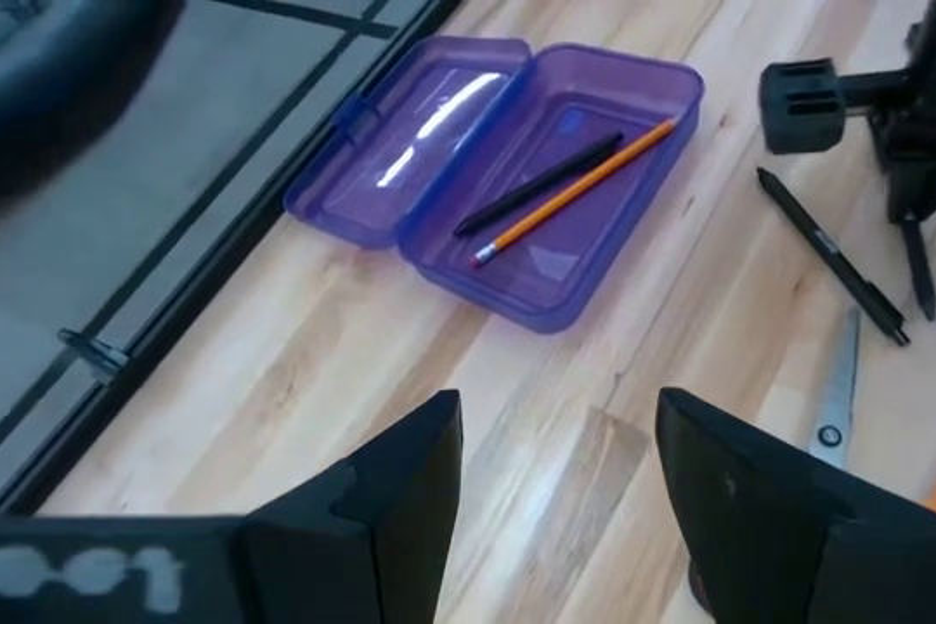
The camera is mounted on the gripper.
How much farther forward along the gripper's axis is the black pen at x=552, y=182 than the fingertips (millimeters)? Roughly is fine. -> 327 millimeters
